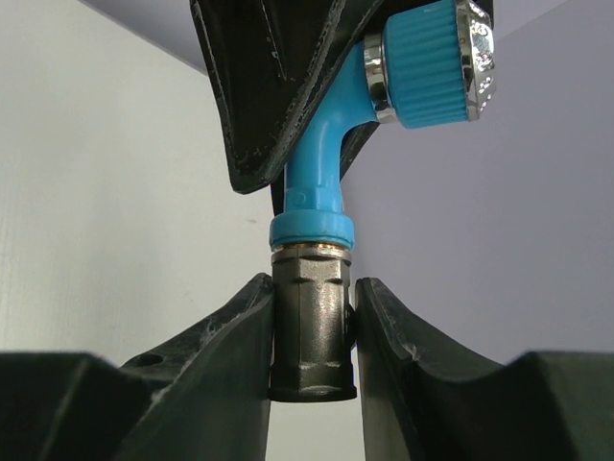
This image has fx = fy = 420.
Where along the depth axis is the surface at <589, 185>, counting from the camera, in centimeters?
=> 64.8cm
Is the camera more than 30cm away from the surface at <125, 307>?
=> yes
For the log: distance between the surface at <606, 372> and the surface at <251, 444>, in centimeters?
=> 9.0cm
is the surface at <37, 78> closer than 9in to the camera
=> no
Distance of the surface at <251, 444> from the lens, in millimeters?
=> 103mm
